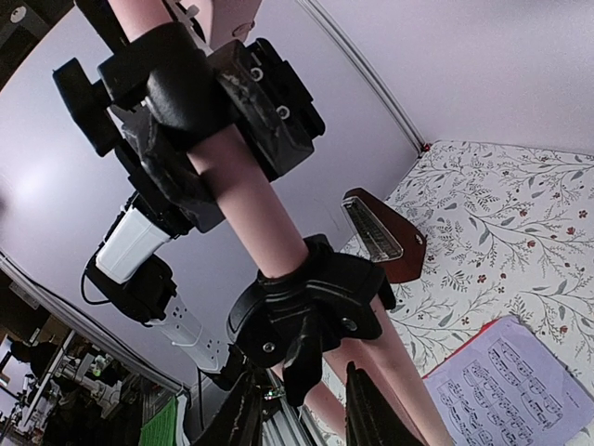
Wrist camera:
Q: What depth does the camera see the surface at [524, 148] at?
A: Approx. 56.2cm
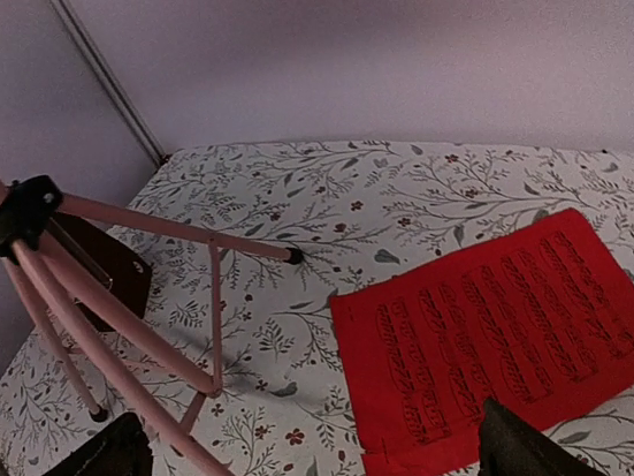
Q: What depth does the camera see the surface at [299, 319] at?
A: Approx. 41.3cm
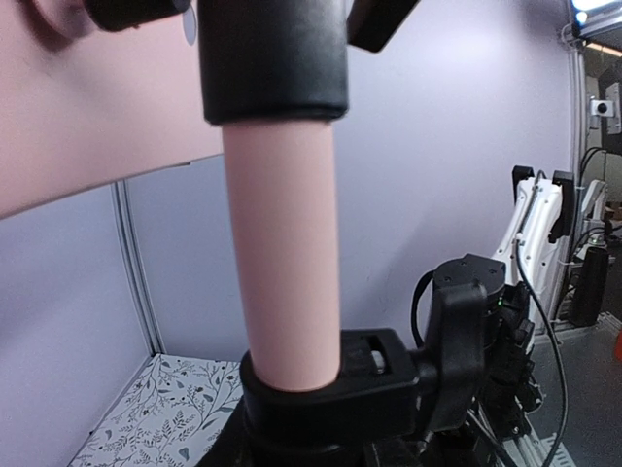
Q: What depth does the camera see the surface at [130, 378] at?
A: Approx. 63.7cm
